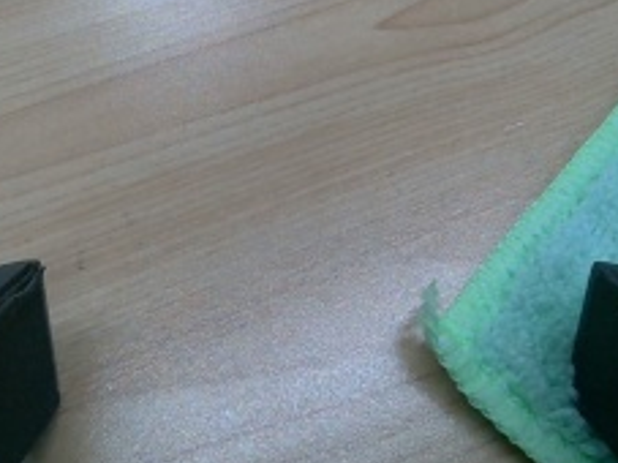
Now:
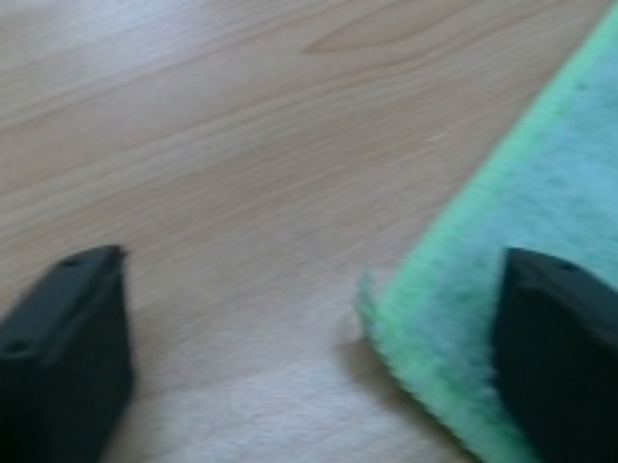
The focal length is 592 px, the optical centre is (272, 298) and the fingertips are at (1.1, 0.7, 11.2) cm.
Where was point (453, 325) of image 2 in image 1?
[529, 339]
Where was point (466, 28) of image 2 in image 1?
[551, 9]
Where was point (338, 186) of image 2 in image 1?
[409, 173]
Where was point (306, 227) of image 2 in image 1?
[372, 214]
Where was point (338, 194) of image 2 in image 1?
[408, 182]
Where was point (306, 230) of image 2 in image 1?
[372, 217]
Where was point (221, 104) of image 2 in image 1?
[286, 79]
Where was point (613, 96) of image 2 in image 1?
out of view
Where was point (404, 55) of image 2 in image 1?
[483, 36]
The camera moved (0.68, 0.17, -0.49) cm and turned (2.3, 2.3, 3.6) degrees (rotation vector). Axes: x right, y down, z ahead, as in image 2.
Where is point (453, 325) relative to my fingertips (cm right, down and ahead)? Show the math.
Same point in image 1: (529, 339)
Lens distortion: small
With the camera's turn undone = (529, 339) rotated by (-2.3, -2.3, -3.6) degrees = (505, 347)
Disparity in x = 505 - 453 = 52 px
Pixels from centre = 505 - 272 = 233 px
Depth = (focal length * move right - pixels from centre * move ahead) / disparity = (592 * 0.68 - 233 * (-0.49)) / 52 = (402.56 - (-114.17)) / 52 = 516.73 / 52 = 9.9 cm
Right of the camera = (x - centre x) * depth / focal length = (453 - 272) * 9.9 / 592 = 3.0 cm
Down from the camera = (y - centre y) * depth / focal length = (325 - 298) * 9.9 / 592 = 0.5 cm
Offset = (right, down, depth) - fingertips = (3.0, 0.5, 9.9) - (1.1, 0.7, 11.2) = (1.9, -0.2, -1.3) cm
If I closed now, would that point be between the fingertips? yes
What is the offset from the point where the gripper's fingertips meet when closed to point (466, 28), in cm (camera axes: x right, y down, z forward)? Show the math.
Same point in image 1: (551, 9)
Lens distortion: small
With the camera's turn undone = (551, 9) rotated by (-2.3, -2.3, -3.6) degrees = (500, 27)
Disparity in x = 500 - 466 = 34 px
Pixels from centre = 500 - 272 = 228 px
Depth = (focal length * move right - pixels from centre * move ahead) / disparity = (592 * 0.68 - 228 * (-0.49)) / 34 = (402.56 - (-111.72)) / 34 = 514.28 / 34 = 15.1 cm
Right of the camera = (x - centre x) * depth / focal length = (466 - 272) * 15.1 / 592 = 4.9 cm
Down from the camera = (y - centre y) * depth / focal length = (28 - 298) * 15.1 / 592 = -6.9 cm
Offset = (right, down, depth) - fingertips = (4.9, -6.9, 15.1) - (1.1, 0.7, 11.2) = (3.8, -7.6, 3.9) cm
If I closed now, would that point be between the fingertips? no
